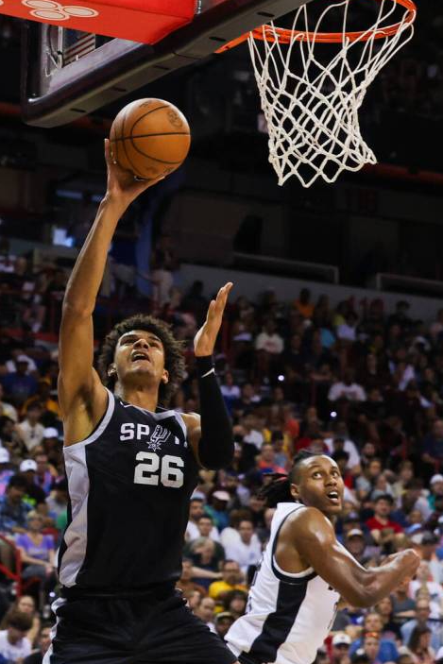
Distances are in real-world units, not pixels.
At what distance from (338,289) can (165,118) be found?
15974mm

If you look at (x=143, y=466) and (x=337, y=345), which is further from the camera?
(x=337, y=345)

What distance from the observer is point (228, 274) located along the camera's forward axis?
20.1m

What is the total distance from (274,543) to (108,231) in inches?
73.0

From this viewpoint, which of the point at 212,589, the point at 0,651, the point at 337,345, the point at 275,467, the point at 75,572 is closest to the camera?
the point at 75,572

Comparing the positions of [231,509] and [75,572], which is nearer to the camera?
[75,572]

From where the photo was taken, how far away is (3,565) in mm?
10506

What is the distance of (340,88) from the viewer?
6.15 meters

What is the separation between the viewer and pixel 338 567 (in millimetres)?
5436

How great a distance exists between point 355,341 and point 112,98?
13.5 m

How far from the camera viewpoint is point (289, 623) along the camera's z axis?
18.3 ft

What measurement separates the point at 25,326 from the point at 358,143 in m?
10.3

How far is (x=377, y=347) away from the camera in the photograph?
18511 millimetres

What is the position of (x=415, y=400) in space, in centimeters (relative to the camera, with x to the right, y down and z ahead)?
(256, 90, 1750)

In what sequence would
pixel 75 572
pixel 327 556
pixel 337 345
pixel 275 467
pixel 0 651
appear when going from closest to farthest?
pixel 75 572 → pixel 327 556 → pixel 0 651 → pixel 275 467 → pixel 337 345

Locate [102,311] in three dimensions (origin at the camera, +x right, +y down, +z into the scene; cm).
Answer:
(-155, -27, 1725)

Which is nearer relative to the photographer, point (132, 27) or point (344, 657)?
point (132, 27)

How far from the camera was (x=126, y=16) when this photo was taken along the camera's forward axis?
485cm

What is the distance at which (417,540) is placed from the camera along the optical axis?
12574mm

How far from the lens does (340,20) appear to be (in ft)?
66.4

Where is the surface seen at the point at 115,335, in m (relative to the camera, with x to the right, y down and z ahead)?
(-0.42, 0.01, 5.21)

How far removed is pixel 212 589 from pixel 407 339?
9280mm

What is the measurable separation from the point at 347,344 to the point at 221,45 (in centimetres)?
1370
